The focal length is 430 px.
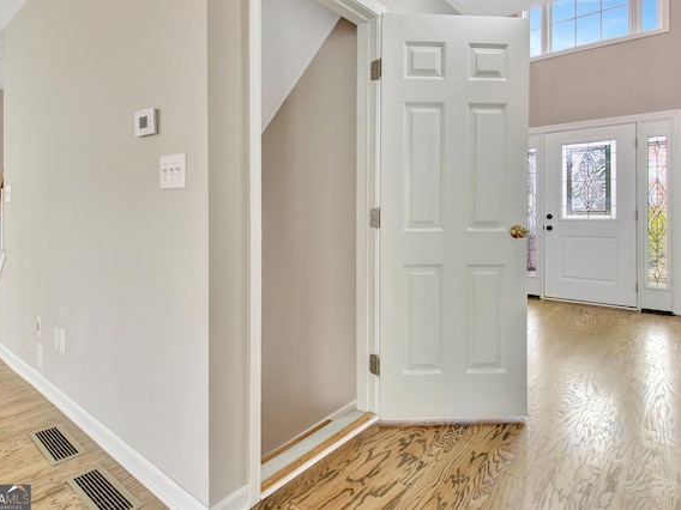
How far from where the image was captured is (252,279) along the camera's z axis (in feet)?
4.72

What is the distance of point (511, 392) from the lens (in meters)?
2.11

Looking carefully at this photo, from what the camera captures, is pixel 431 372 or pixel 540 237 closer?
pixel 431 372

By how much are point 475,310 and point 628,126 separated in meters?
3.82

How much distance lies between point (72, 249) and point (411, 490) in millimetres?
1886

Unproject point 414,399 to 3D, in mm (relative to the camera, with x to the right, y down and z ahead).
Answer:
(360, 705, 2096)

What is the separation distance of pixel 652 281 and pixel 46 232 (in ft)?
17.7

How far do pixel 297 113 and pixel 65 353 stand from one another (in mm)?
1709

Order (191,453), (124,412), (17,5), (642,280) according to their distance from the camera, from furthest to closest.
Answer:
1. (642,280)
2. (17,5)
3. (124,412)
4. (191,453)

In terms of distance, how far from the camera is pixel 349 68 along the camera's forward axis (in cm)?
223

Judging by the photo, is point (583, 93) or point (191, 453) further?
point (583, 93)

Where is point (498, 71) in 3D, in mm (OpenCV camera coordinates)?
(750, -875, 2045)

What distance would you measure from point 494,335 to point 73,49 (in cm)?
248

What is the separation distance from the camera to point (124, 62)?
1686 millimetres

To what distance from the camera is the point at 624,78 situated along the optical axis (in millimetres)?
4587

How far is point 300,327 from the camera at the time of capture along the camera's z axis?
2.16 m

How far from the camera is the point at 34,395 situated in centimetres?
243

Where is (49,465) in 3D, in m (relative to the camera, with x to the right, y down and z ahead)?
(-1.19, 0.86, 1.75)

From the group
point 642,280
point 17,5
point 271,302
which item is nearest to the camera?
point 271,302

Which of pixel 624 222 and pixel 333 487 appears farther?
pixel 624 222

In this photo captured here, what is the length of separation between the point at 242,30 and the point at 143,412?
4.70ft

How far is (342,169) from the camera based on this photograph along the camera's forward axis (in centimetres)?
223

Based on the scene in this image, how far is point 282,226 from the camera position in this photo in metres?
2.09
